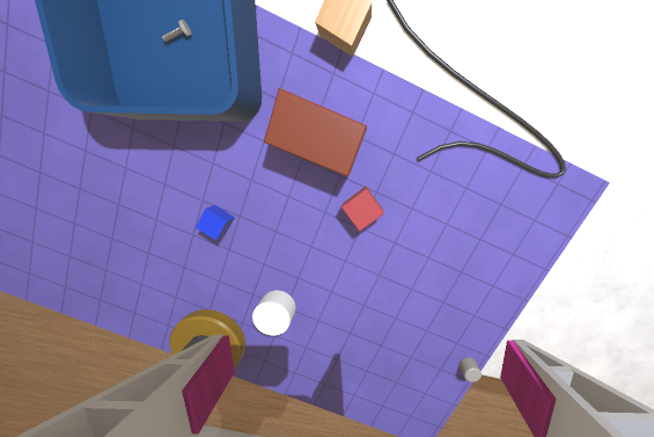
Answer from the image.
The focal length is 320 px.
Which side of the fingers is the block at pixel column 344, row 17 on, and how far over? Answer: Left by 2.1 cm
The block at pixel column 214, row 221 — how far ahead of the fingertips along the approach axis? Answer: About 24.7 cm
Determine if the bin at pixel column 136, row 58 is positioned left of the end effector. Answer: Yes
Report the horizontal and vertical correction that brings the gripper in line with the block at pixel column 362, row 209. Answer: Left by 0.5 cm, up by 0.2 cm
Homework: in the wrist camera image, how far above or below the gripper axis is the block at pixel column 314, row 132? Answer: Up by 7.3 cm
